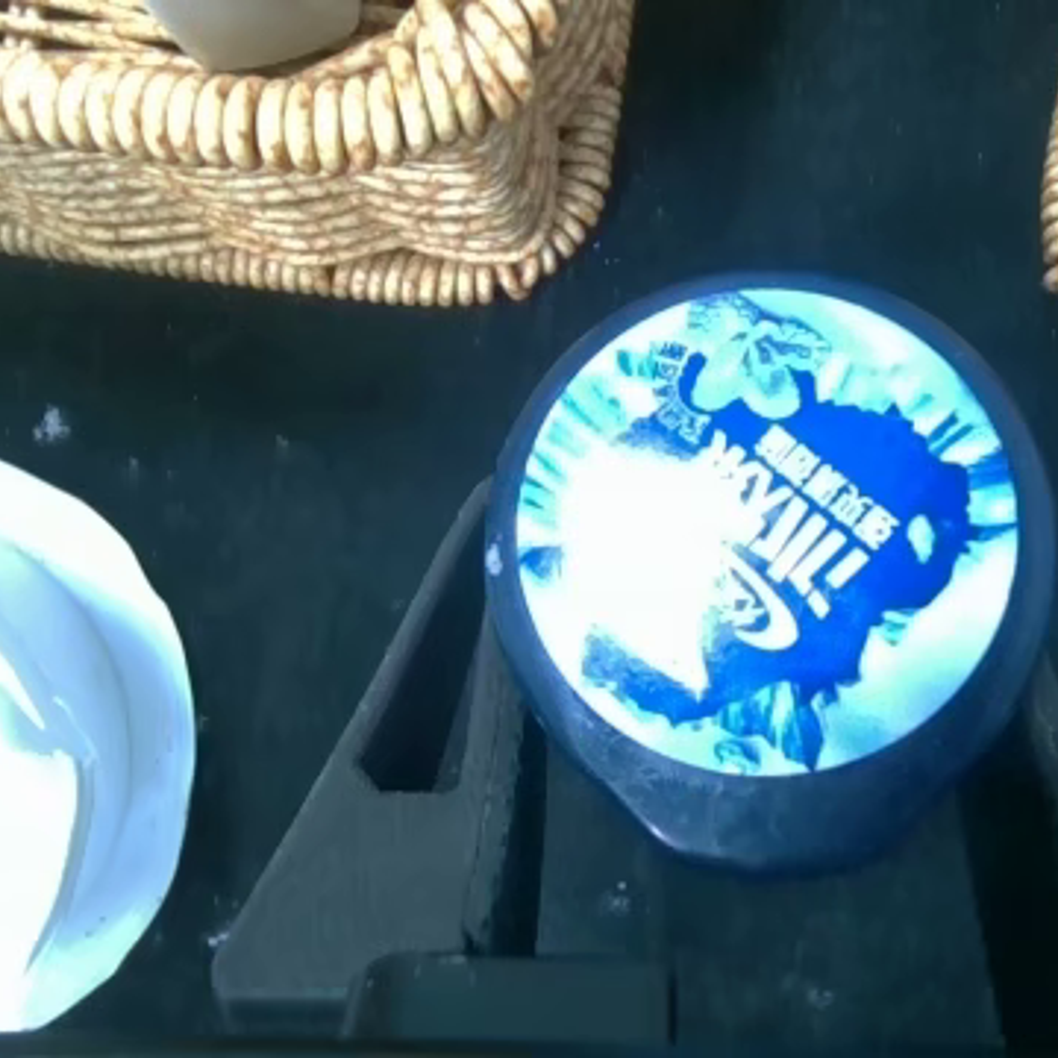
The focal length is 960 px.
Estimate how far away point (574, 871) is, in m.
0.16
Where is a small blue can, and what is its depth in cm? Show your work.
Pixel: (774, 542)
Opposite edges: (570, 352), (975, 757)
Apparent size = sqrt((975 - 570)^2 + (757 - 352)^2) = 573 px
Actual size ≈ 5.4 cm
Distance = focal length * actual size / apparent size = 960 * 5.4 / 573 = 9.0 cm
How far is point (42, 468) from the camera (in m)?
0.16
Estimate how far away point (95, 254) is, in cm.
15.1
